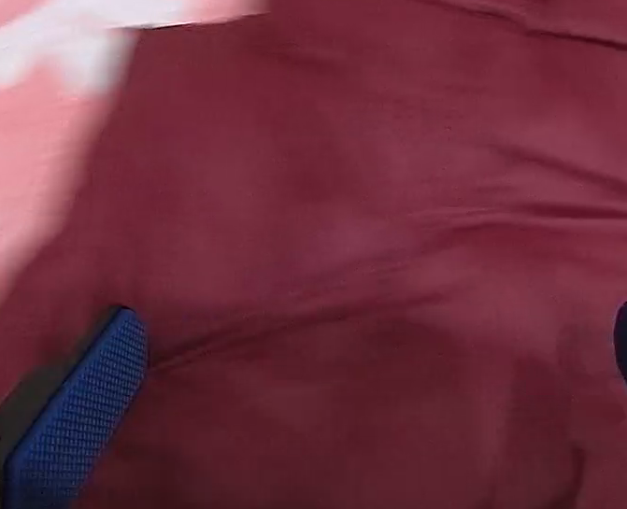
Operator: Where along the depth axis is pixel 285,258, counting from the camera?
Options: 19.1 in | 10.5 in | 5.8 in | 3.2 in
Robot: 5.8 in
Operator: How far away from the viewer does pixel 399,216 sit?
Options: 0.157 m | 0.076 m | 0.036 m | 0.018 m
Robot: 0.157 m
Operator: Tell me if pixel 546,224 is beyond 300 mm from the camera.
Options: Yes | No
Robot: No
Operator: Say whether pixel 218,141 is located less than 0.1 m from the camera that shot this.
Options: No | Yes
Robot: No
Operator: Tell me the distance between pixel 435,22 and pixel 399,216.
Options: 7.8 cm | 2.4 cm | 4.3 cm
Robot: 7.8 cm
